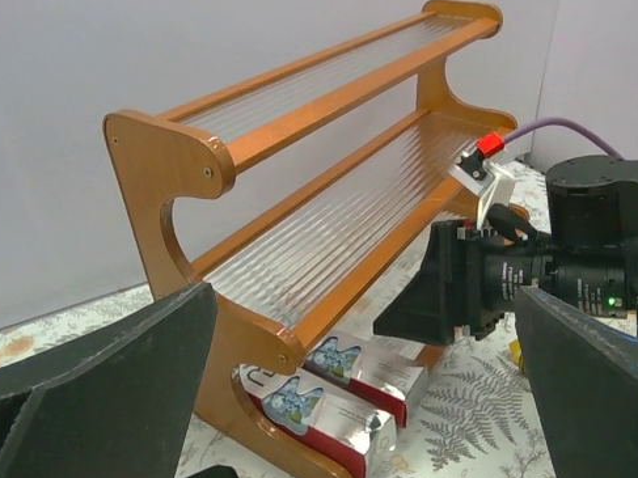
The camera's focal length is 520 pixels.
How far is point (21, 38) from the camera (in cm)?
49.5
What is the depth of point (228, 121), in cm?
36.4
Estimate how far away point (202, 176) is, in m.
0.31
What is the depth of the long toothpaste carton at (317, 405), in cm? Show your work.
Physical size ≈ 5.2 cm
Opposite edges: (296, 437), (332, 385)
Apparent size = √((332 - 296)² + (437 - 385)²) = 63 px
Depth = focal length · physical size / apparent size = 520 · 5.2 / 63 = 42.9 cm
